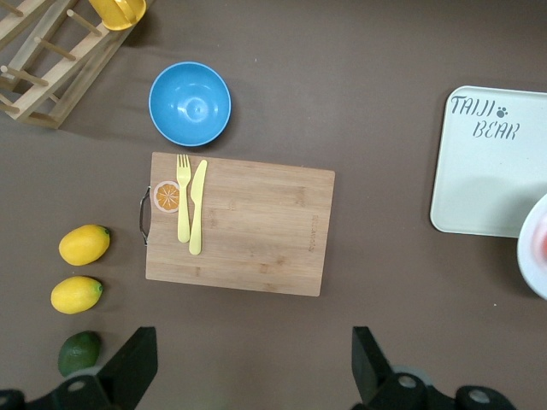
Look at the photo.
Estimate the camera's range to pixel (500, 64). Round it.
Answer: Approx. 59 centimeters.
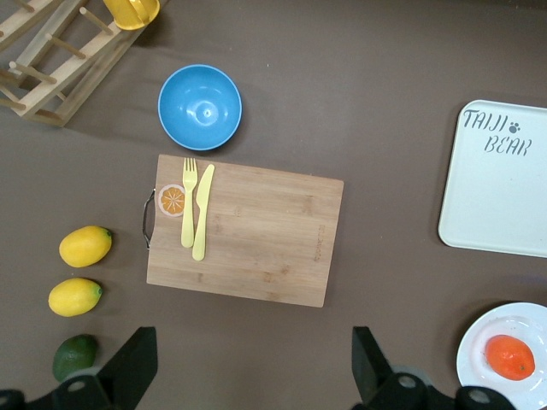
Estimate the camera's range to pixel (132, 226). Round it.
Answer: Approx. 61 centimeters.
